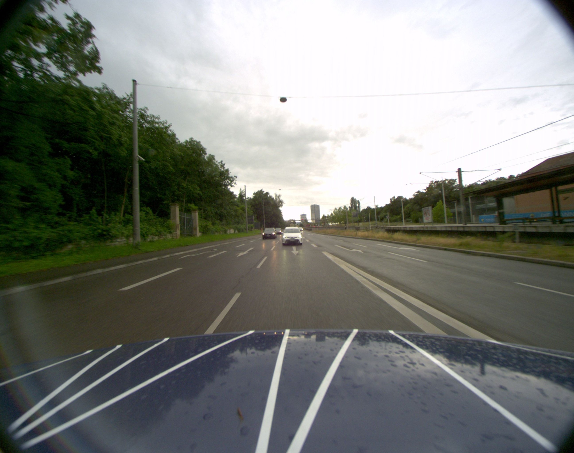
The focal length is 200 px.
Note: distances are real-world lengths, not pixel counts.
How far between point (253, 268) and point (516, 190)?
19858 mm

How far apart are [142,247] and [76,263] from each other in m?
5.15

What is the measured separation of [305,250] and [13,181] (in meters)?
15.4

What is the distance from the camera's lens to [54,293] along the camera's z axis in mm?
5848

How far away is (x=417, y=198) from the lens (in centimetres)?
7241

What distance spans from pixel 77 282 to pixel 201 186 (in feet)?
103

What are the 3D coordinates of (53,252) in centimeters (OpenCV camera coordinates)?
(-1185, 120, 1018)

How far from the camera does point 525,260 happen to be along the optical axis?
7.65m

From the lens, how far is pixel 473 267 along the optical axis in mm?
7468

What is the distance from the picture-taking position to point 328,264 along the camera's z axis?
8606mm

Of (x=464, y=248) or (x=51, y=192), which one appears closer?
(x=464, y=248)

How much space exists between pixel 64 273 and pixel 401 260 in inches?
557

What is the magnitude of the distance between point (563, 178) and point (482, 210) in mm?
52029

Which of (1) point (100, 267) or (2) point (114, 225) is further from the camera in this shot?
(2) point (114, 225)

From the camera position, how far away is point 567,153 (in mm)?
35308

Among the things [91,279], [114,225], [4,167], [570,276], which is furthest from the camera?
[114,225]

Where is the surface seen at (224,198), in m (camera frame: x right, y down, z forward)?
(-14.69, -6.91, 46.63)

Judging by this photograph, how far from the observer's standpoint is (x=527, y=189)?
14.5 meters

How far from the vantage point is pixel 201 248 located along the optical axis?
16283mm

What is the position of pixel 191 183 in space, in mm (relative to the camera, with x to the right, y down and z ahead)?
(-16313, -7740, 34168)

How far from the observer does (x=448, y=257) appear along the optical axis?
9.45 metres

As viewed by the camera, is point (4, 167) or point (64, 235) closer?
point (4, 167)

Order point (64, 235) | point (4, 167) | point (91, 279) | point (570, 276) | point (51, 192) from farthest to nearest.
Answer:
point (51, 192), point (64, 235), point (4, 167), point (91, 279), point (570, 276)
